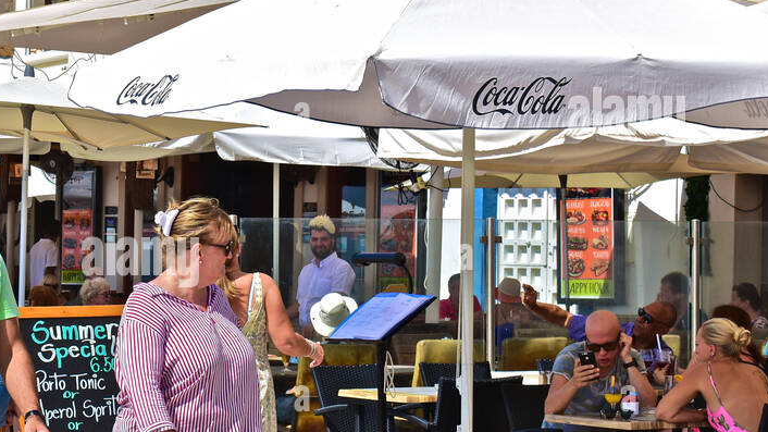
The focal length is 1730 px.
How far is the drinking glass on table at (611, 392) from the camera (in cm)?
860.2
